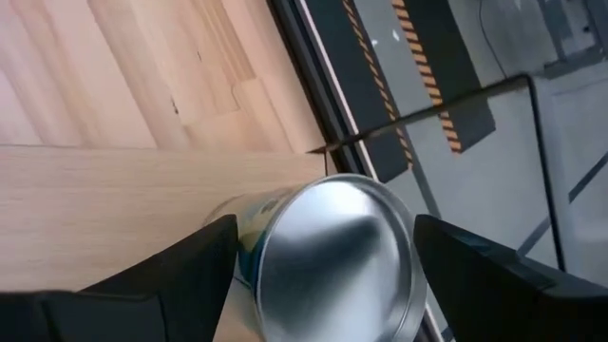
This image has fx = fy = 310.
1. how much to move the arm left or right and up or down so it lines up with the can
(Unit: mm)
left: 1mm, down: 17mm
